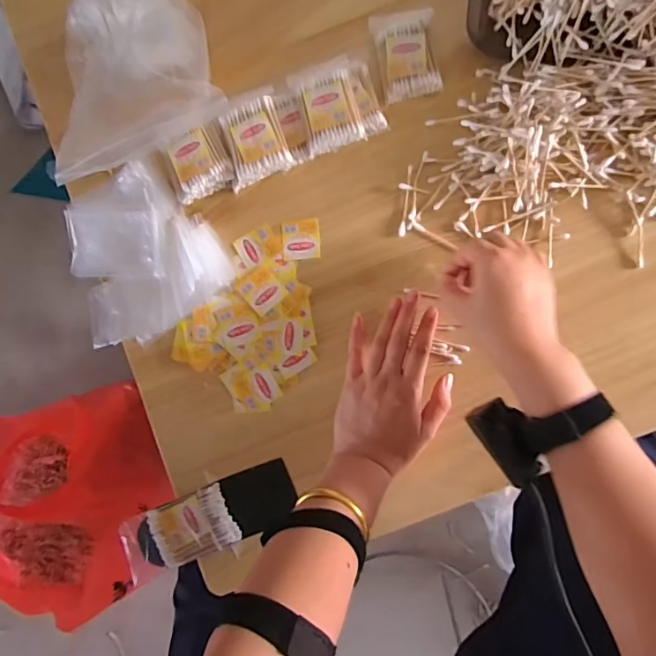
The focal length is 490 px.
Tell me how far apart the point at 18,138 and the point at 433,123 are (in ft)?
3.57

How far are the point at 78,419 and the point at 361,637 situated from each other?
69.0 cm

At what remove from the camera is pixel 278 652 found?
263 mm

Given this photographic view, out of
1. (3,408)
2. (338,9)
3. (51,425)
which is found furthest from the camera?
(3,408)

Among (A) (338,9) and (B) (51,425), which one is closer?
(A) (338,9)

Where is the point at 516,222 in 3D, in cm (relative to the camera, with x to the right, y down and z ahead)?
(18.4, -10.3, 48.1)

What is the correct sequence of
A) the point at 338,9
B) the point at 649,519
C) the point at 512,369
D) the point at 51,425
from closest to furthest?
1. the point at 649,519
2. the point at 512,369
3. the point at 338,9
4. the point at 51,425

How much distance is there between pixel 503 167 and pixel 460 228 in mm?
68

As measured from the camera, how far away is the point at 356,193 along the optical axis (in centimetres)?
51.7

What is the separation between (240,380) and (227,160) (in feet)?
0.74

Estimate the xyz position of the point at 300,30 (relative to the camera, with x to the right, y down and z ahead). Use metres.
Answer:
(-0.030, -0.323, 0.535)

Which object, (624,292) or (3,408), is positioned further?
(3,408)

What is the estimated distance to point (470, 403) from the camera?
0.47 meters

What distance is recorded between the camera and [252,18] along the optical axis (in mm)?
542

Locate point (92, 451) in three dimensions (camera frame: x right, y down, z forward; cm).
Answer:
(-38.8, 20.4, 81.0)

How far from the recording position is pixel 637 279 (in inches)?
18.18

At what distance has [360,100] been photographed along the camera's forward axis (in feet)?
1.64

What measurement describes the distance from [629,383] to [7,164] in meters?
1.30

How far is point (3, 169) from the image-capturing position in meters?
1.13

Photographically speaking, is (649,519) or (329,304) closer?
(649,519)

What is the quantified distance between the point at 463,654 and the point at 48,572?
28.16 inches

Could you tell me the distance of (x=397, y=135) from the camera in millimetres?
504

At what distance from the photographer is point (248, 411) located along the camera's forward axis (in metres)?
0.51
